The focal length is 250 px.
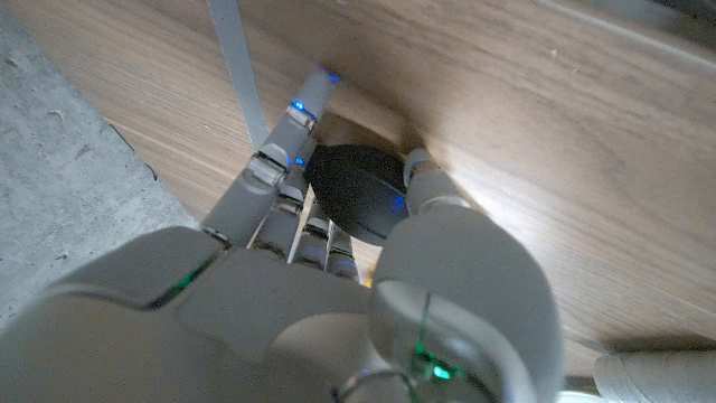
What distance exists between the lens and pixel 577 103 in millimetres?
102

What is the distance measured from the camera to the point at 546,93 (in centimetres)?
10.3

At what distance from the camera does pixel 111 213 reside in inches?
13.71

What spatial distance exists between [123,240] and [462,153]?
48.5cm

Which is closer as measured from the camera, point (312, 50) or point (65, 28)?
point (312, 50)

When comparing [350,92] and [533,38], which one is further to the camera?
[350,92]

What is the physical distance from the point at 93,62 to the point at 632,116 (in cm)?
35.8

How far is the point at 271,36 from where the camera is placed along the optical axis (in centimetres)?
13.0

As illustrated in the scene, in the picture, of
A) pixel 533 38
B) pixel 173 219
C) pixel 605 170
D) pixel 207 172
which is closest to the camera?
pixel 533 38

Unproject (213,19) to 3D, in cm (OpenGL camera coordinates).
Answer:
(-7.7, 9.5, -13.6)

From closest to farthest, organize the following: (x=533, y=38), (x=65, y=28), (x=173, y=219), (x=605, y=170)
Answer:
1. (x=533, y=38)
2. (x=605, y=170)
3. (x=65, y=28)
4. (x=173, y=219)

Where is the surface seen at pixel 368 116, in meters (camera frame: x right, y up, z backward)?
(0.009, 0.049, -0.146)

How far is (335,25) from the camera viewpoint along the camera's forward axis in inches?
4.48

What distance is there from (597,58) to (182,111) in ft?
0.889

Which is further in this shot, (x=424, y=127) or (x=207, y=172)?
(x=207, y=172)

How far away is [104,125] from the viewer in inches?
11.79

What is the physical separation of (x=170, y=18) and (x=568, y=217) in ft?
0.849

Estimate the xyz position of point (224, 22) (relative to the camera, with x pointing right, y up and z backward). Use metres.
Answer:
(-0.070, 0.092, -0.135)

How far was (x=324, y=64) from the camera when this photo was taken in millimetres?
131

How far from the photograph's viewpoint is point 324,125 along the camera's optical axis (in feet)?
0.541

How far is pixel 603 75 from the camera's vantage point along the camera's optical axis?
0.092 meters

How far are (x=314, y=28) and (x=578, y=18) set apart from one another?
0.102m

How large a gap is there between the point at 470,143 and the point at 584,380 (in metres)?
0.436
